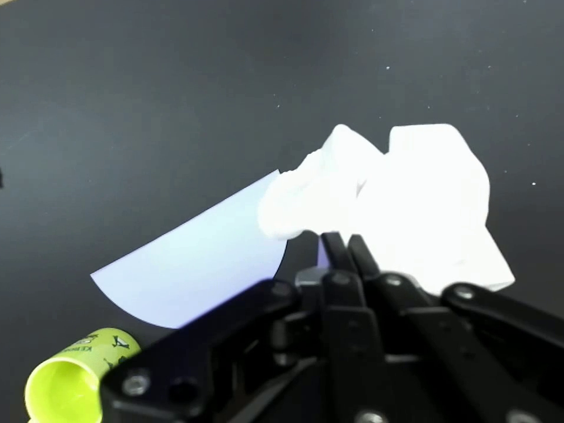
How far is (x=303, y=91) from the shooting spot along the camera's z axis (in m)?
0.473

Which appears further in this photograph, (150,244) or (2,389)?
(2,389)

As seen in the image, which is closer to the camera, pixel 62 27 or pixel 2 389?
pixel 62 27

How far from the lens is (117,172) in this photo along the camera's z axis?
50.3 cm

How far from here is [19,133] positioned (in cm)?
51.4

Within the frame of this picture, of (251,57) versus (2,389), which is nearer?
(251,57)

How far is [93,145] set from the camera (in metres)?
0.504

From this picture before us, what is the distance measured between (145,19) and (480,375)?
51.3 cm

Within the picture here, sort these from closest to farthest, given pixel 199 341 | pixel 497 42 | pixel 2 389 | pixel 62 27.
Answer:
pixel 199 341, pixel 497 42, pixel 62 27, pixel 2 389

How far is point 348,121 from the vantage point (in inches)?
18.52

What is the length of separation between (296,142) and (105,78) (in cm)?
23.8

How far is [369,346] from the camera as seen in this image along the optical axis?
92mm

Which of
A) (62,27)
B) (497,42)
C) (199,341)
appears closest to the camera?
(199,341)

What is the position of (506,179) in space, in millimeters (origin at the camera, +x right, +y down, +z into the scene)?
(232, -33, 458)

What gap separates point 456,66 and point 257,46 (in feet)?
0.696

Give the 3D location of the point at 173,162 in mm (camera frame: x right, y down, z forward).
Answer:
(-126, -57, 494)

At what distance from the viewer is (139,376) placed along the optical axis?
0.086 metres

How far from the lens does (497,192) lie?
460mm

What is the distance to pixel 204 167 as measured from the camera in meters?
0.490

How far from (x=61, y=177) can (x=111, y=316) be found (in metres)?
0.179

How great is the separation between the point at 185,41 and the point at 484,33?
0.317 metres

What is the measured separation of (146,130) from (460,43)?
0.354m

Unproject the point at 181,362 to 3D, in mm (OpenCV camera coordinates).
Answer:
(-21, 32, 91)
